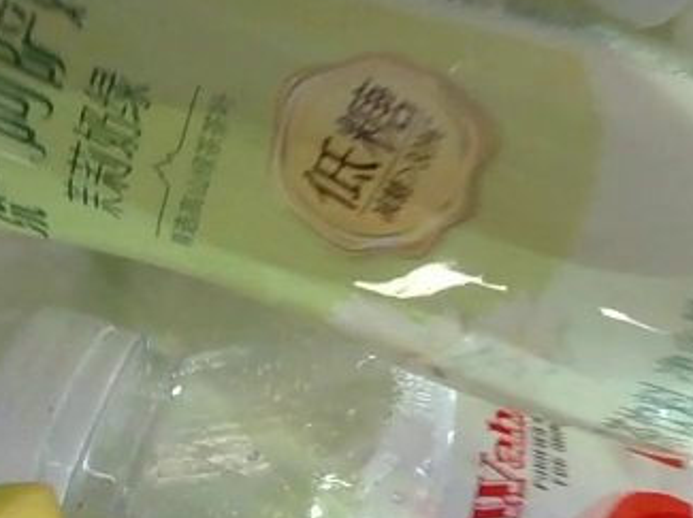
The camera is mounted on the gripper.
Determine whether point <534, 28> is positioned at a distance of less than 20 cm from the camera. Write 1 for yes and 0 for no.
1
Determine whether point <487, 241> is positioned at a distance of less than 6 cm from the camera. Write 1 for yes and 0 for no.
0
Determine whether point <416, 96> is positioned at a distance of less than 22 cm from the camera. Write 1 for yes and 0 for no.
1
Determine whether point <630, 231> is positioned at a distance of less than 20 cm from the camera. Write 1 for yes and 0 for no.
1
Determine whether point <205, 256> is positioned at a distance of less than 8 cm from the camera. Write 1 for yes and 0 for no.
0
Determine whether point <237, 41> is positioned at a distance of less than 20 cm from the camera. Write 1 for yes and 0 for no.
1
